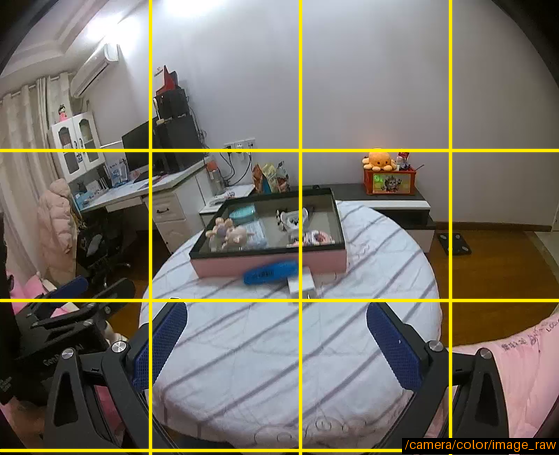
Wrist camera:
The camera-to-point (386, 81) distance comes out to 94.2 centimeters.
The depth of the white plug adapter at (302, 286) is 31.6 centimeters.
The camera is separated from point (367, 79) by 98.0 centimeters.
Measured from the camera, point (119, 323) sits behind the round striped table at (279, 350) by 95.9 centimeters.
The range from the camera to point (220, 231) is 39.5 centimeters.
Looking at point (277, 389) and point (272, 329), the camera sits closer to point (277, 389).
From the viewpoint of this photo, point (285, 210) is 54.8 centimeters away.
